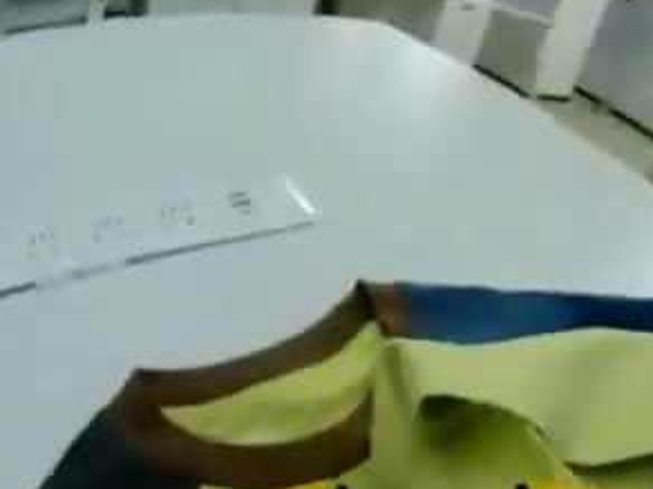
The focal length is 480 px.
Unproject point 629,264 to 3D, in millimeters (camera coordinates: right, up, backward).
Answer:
(232, -12, -313)

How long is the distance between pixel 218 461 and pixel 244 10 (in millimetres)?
2160

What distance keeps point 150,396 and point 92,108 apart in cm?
30.8

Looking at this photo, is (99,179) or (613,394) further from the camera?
(99,179)

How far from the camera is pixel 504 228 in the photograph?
319 mm

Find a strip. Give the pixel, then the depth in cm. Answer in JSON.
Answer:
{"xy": [88, 257], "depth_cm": 23.3}

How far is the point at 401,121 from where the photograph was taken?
1.447 ft

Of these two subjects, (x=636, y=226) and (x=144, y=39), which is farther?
(x=144, y=39)

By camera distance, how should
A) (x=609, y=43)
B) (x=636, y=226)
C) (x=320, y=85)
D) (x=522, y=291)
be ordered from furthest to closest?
1. (x=609, y=43)
2. (x=320, y=85)
3. (x=636, y=226)
4. (x=522, y=291)

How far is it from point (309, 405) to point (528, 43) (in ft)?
13.272

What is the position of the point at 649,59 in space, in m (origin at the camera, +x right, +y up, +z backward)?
(2.855, 1.839, -3.418)

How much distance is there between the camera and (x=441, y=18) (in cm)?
250.2

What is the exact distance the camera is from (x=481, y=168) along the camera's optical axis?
1.290 ft

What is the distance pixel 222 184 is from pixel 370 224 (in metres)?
0.100

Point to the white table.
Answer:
(32,119)

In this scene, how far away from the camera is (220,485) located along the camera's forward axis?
0.148 meters

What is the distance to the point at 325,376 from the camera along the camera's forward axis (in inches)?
7.57

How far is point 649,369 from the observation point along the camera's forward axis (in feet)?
0.589

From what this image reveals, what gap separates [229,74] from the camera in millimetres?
477
